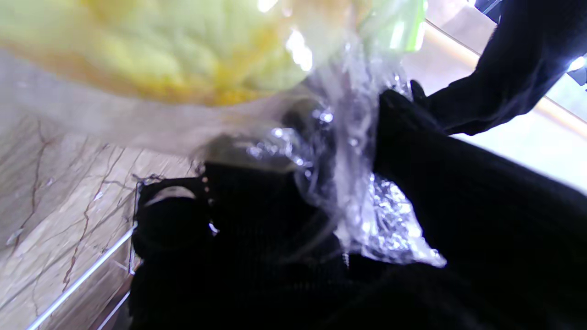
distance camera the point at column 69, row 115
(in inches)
About 5.1 in.
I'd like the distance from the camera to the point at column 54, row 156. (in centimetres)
About 13.5 cm.
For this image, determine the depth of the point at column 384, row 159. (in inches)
About 3.2 in.
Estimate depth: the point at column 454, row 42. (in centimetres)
About 92.4 cm.
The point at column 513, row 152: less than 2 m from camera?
Yes.
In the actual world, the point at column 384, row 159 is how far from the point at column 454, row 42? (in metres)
About 1.113 m.
